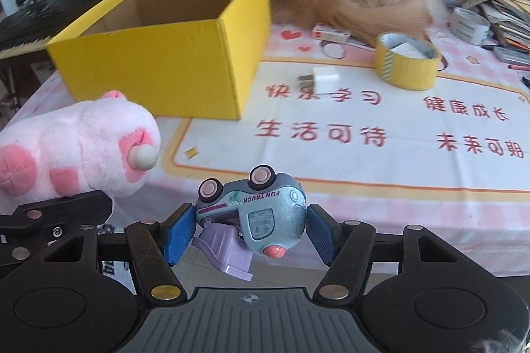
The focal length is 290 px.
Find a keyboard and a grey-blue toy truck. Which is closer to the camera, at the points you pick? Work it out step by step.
Keyboard: pixel (19, 33), depth ≈ 70.8 cm
Grey-blue toy truck: pixel (260, 212), depth ≈ 12.1 cm
Comparison: 12.1 < 70.8
Closer to the camera: grey-blue toy truck
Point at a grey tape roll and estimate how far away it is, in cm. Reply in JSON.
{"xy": [470, 25], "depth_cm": 36.9}
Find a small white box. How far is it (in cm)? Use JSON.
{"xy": [331, 35], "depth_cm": 39.6}
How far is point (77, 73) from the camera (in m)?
0.298
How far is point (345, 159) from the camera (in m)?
0.256
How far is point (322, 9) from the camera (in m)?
0.395
